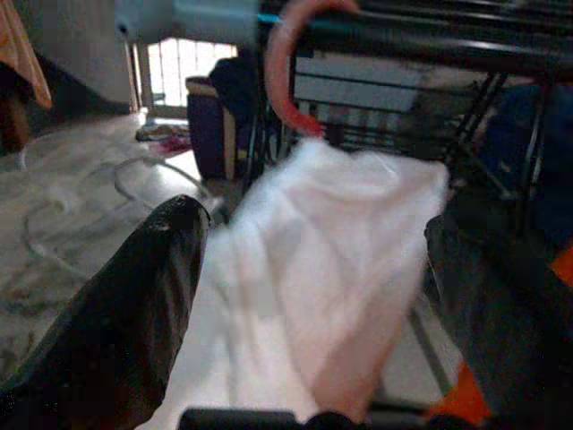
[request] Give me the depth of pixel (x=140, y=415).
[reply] Close to 68 millimeters.
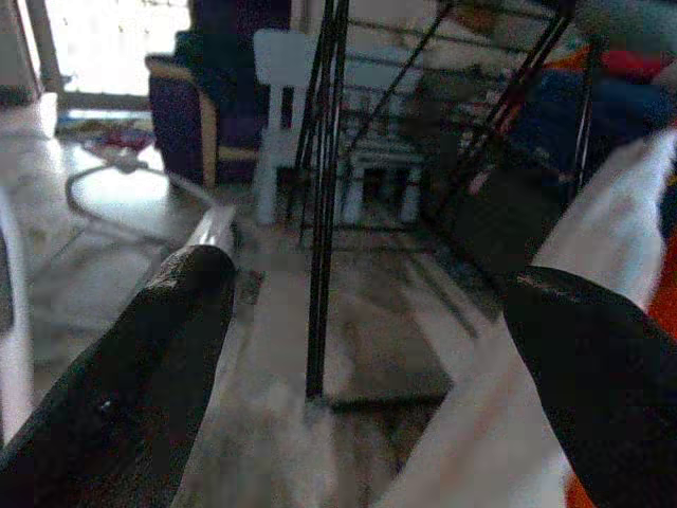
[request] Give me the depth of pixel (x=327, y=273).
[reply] Close to 842 millimeters.
